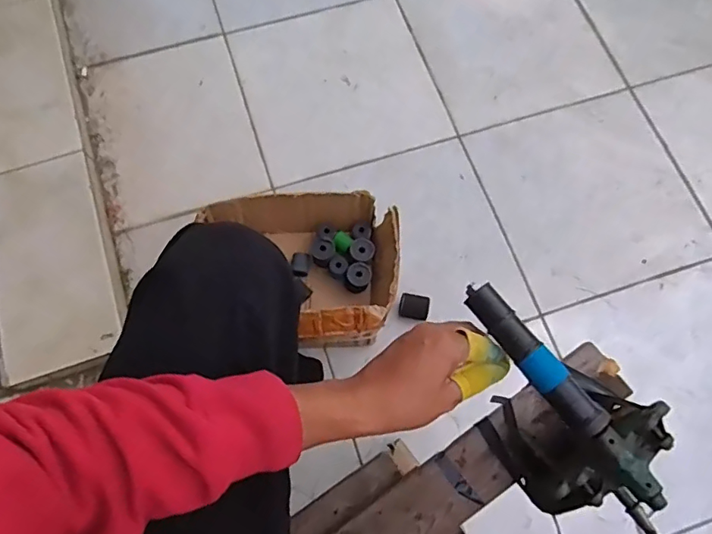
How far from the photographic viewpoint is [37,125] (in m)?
1.001

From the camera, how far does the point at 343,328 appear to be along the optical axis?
82.6cm

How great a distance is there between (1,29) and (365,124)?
758mm

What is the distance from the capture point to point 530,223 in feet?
3.338

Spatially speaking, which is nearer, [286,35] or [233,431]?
[233,431]

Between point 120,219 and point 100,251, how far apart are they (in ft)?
0.302

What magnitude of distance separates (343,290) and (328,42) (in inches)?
22.48

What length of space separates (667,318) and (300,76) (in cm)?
87.6

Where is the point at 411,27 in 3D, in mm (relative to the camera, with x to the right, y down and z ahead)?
(123, -534, 1156)

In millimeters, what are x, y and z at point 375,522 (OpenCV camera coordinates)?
(20, 269, 544)

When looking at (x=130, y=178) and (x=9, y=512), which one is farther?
(x=130, y=178)

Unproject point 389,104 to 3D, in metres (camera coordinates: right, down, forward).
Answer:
(0.070, -0.346, 1.099)

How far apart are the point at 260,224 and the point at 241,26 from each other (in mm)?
516

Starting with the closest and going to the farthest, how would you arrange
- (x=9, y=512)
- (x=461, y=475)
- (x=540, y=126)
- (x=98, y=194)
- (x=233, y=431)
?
(x=9, y=512) → (x=233, y=431) → (x=461, y=475) → (x=98, y=194) → (x=540, y=126)

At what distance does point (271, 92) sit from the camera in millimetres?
1110

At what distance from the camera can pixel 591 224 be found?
1031 millimetres

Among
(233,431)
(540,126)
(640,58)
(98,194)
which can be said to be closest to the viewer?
(233,431)

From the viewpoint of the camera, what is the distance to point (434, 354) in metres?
0.448

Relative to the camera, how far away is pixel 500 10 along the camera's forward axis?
3.943ft

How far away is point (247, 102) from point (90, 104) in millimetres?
328

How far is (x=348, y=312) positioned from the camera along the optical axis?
0.817 metres

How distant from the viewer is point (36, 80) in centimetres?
100.4

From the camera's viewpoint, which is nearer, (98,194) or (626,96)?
(98,194)
